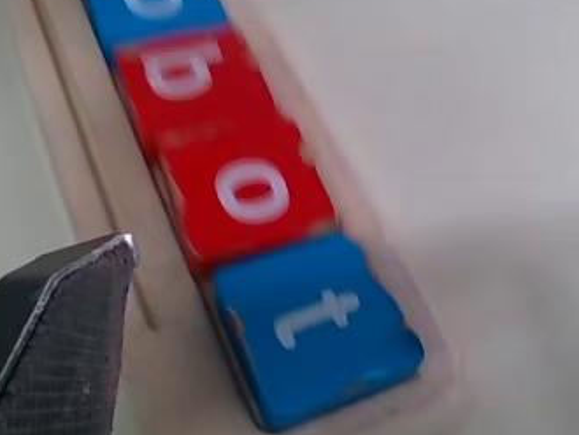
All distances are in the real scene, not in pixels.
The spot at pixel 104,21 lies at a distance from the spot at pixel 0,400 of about 12.7 cm.
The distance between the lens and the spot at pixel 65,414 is 7.4 cm.
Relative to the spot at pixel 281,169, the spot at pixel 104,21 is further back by 2.2 cm.
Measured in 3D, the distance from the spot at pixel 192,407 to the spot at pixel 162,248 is 3.4 cm.
